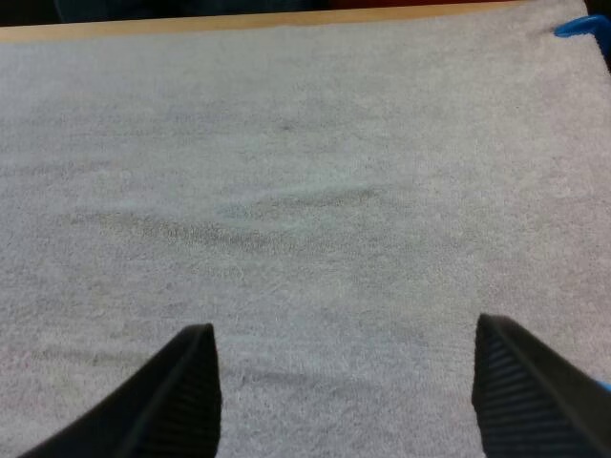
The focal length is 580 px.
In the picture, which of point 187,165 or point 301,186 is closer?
point 301,186

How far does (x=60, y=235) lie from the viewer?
481 mm

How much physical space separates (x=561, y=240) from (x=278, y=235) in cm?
20.5

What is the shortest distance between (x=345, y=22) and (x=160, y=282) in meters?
0.399

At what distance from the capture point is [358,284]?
1.338 feet

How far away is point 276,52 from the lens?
64.0cm

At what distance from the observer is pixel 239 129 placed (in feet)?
1.807

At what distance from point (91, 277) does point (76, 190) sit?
0.110 meters

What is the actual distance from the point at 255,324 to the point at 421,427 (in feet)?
0.422

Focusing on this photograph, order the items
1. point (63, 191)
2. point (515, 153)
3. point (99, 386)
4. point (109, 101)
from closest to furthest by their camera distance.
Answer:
point (99, 386) < point (515, 153) < point (63, 191) < point (109, 101)

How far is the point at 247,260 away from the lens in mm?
436

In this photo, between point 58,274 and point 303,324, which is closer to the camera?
point 303,324

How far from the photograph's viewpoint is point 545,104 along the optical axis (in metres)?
0.520

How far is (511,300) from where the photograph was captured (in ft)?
1.261

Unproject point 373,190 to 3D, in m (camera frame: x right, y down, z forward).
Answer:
(0.050, -0.039, 0.471)

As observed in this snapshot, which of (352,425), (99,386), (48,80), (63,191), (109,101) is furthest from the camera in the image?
(48,80)

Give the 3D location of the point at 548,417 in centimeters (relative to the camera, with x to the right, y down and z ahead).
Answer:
(3.6, 2.7, 8.8)

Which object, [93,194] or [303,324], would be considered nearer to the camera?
[303,324]

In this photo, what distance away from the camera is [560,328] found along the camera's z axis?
0.366 m

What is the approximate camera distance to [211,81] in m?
0.615

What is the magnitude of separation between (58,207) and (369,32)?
0.373m

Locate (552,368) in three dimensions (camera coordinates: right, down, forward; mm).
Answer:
(39, 21, 95)

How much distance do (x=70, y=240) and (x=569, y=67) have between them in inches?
18.72
